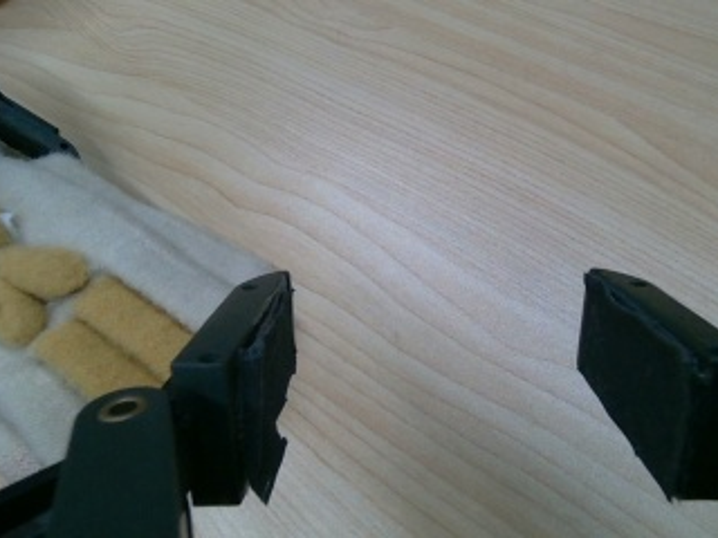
1. The sock at (57, 303) or the spot at (685, 30): which one is farther away from the camera? Reply in plain English.
Checking the sock at (57, 303) against the spot at (685, 30), the farther from the camera turns out to be the spot at (685, 30).
2. Give me the range from the camera to the spot at (84, 505). Reply in plain English.
The image puts the spot at (84, 505) at a depth of 0.051 m.
3. Along the viewing direction, how far away is the spot at (209, 438)? Reply in plain English.
Measured from the camera, the spot at (209, 438) is 0.070 m away.
4. What distance separates the spot at (685, 30) from the sock at (57, 303)? Reply in plain English.
Straight-line distance, the spot at (685, 30) to the sock at (57, 303): 0.297 m.
5. The spot at (299, 162): more than 0.4 m from the lens or not?
No
6. The spot at (440, 431) is how far from the camera? Reply in plain English.
The scene depth at the spot at (440, 431) is 0.158 m.
